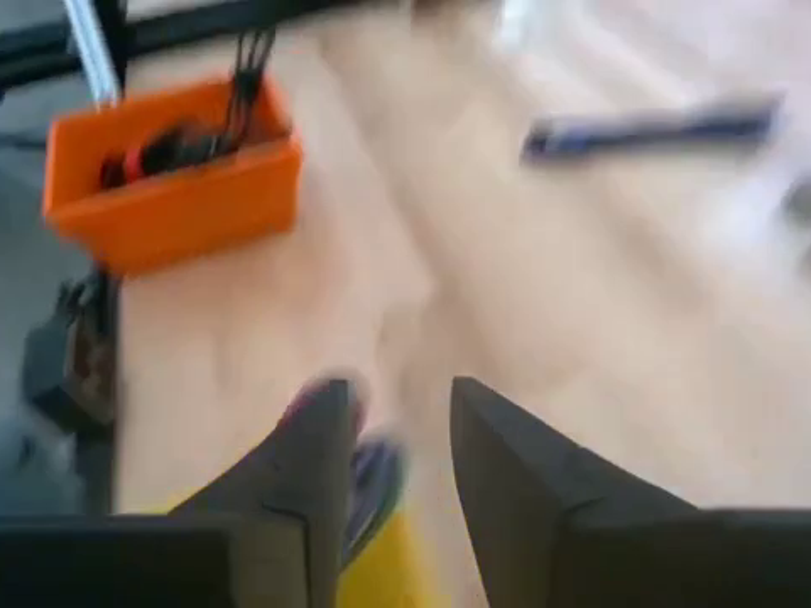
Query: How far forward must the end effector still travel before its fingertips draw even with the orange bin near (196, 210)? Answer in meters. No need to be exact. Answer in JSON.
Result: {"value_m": 0.24}
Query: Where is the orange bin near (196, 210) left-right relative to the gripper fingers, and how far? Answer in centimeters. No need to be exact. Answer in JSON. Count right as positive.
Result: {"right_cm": -11}
